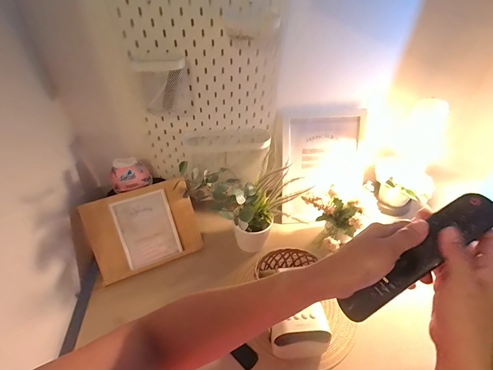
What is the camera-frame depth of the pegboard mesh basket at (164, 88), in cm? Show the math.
Opposite edges: (130, 66), (186, 66)
Actual size parallel to the image plane ≈ 12.5 cm
Apparent size = 186 - 130 = 56 px
Focal length ≈ 270 px
Depth = focal length × actual size / apparent size = 270 × 12.5 / 56 = 60.3 cm
